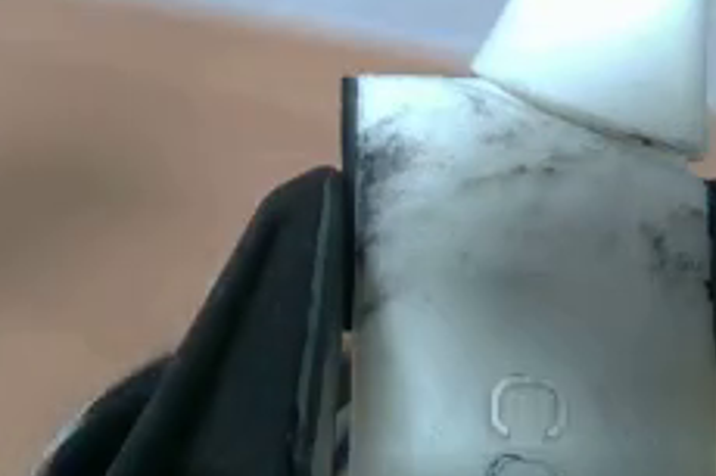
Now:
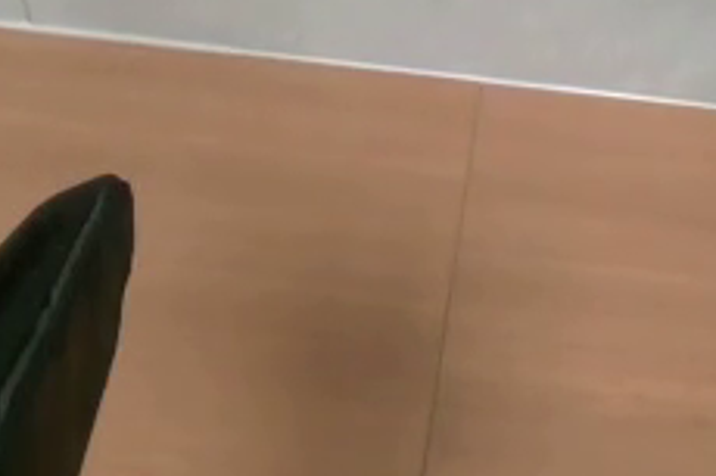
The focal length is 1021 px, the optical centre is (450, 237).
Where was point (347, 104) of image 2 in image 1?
out of view
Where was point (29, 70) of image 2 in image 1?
hidden
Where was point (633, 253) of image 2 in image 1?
out of view
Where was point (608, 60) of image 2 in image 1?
out of view
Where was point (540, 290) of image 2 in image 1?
out of view
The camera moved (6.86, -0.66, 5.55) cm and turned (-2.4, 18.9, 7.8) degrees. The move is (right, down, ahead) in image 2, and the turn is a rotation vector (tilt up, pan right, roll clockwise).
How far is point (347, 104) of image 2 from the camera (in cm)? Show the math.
In image 1: out of view, so can't triangulate
Estimated depth ≈ 67.6 cm
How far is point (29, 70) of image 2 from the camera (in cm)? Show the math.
In image 1: hidden, so can't triangulate
Estimated depth ≈ 70.3 cm
